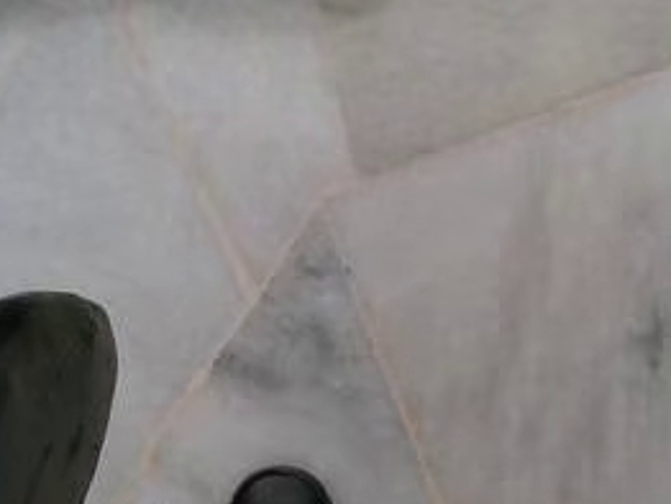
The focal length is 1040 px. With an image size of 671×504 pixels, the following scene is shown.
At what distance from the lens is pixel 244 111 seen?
2.075 feet

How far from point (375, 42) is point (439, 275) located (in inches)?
5.72

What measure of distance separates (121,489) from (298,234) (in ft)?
0.62

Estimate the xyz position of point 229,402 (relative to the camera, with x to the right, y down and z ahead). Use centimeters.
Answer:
(-6.5, 9.2, 62.2)

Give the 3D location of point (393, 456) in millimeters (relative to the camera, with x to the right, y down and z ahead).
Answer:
(34, 124, 617)

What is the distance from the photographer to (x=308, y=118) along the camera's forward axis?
0.63m

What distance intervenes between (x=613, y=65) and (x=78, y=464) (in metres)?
0.58

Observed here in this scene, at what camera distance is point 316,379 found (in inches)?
24.47

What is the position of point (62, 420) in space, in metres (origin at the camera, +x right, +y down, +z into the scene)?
(-0.023, 0.014, 0.086)

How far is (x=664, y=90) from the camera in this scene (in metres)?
0.63

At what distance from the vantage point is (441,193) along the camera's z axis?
0.63 meters

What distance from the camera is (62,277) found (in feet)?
2.07

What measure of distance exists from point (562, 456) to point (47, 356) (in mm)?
565

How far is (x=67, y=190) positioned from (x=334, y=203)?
6.40 inches

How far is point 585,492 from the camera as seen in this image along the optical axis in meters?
0.61

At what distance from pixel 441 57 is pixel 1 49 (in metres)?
0.27

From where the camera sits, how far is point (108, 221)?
24.84 inches

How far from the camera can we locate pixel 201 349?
2.050ft
